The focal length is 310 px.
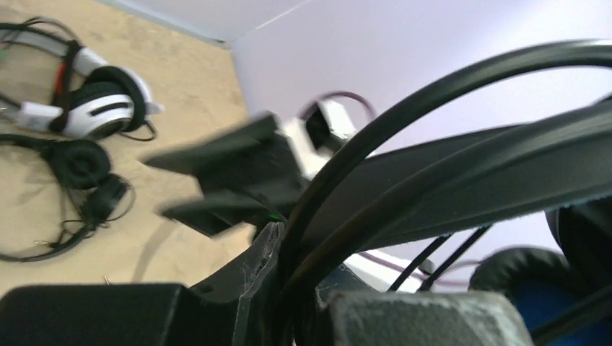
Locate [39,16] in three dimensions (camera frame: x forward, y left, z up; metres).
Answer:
(0.461, 0.407, 0.239)

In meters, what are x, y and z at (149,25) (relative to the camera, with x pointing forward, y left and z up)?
(0.650, 0.341, 0.319)

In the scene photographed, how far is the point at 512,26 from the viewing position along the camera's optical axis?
0.654m

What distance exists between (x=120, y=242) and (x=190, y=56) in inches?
18.62

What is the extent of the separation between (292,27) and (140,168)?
55.5 centimetres

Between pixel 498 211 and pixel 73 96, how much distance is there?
0.494 m

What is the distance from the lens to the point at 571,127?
0.223ft

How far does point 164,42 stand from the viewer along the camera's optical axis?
67.5 centimetres

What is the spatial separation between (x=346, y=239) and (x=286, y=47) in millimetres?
868

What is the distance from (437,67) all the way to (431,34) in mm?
78

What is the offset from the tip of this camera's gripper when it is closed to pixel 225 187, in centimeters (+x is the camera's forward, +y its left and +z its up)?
(13.0, 6.9, 1.5)

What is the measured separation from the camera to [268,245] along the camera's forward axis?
10.6cm

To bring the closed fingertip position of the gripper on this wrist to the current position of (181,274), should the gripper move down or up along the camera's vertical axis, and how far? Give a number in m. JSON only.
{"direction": "down", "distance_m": 0.158}

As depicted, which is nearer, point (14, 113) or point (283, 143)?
point (283, 143)

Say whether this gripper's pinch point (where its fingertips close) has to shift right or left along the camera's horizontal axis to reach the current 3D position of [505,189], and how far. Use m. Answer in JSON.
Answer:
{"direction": "right", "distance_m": 0.062}

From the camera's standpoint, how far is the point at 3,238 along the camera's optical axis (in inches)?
14.32

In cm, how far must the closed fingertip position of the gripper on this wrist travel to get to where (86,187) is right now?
40.7

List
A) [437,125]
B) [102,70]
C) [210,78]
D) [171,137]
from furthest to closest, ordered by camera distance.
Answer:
[210,78] > [437,125] > [171,137] > [102,70]

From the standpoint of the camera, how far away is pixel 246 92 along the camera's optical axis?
92.2 cm

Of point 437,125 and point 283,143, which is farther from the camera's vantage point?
point 437,125

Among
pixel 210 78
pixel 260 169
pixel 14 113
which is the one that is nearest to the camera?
pixel 260 169

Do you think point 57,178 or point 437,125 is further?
point 437,125

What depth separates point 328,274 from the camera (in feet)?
0.265

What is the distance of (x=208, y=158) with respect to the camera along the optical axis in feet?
0.840

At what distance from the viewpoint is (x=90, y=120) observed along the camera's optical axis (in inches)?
16.26

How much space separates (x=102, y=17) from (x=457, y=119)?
750 millimetres

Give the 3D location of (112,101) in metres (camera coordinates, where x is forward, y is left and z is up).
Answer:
(0.429, 0.277, 0.104)
